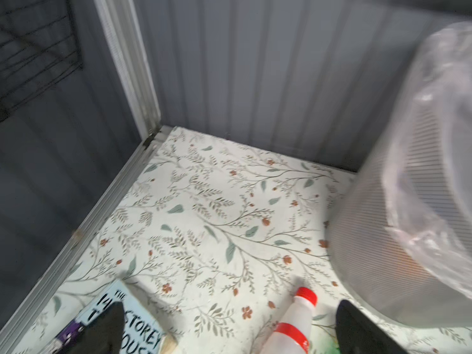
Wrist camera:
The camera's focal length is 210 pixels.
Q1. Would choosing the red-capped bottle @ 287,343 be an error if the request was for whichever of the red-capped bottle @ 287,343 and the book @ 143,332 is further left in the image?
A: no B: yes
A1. B: yes

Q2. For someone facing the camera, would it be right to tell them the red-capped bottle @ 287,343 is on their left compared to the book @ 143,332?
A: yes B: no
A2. A: yes

